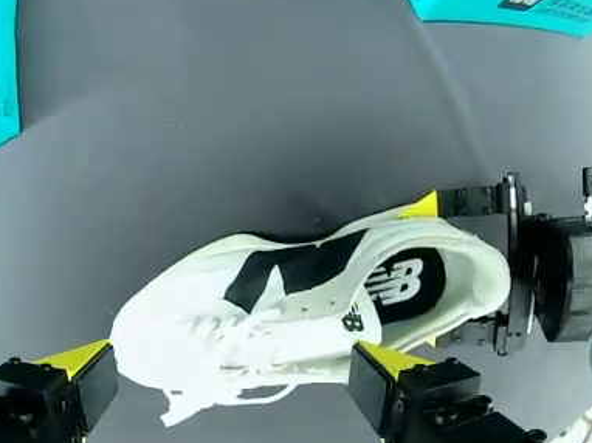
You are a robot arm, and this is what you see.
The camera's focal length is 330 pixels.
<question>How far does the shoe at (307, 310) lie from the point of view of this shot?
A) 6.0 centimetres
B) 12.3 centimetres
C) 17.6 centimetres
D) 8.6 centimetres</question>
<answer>C</answer>
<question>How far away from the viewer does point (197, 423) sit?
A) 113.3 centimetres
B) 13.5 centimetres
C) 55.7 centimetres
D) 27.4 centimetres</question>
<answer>D</answer>
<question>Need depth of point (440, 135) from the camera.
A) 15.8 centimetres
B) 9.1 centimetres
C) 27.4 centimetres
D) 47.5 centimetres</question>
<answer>C</answer>
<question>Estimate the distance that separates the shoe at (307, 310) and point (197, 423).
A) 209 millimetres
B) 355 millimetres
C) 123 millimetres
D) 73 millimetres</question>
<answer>A</answer>
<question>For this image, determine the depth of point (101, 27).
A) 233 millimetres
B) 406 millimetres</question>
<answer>A</answer>
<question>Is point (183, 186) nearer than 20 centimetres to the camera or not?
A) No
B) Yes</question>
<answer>A</answer>
